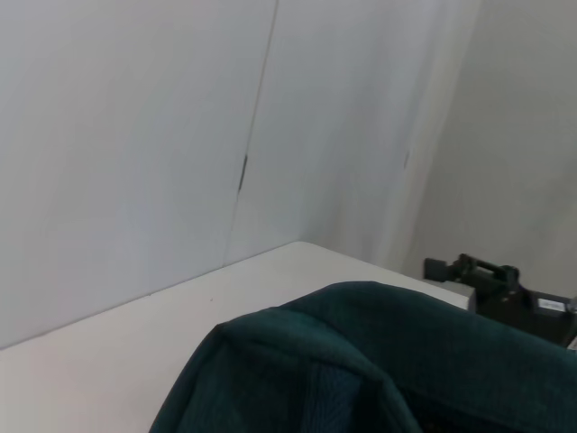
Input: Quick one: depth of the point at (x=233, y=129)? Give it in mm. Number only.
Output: 595
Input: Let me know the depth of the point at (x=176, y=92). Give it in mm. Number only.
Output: 492
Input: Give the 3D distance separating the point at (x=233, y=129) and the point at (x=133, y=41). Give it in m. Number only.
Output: 0.182
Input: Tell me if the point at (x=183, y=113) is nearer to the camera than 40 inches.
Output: Yes
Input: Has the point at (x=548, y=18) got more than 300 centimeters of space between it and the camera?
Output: No
